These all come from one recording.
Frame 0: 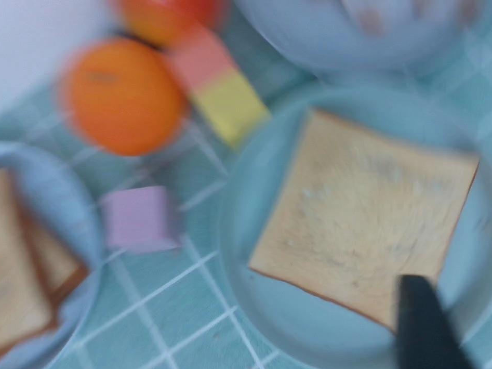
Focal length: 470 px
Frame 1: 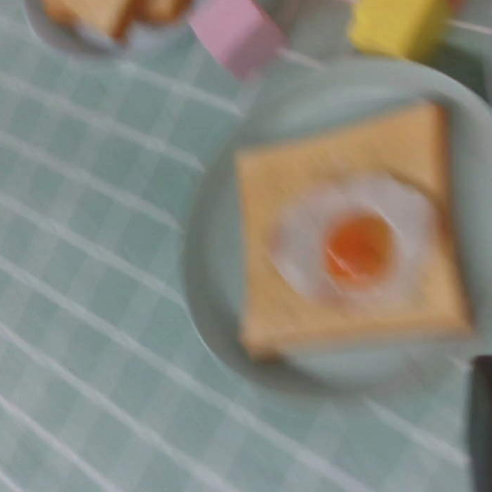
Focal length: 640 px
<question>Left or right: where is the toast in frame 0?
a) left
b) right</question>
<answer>b</answer>
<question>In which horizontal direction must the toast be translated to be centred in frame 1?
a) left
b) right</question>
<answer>a</answer>
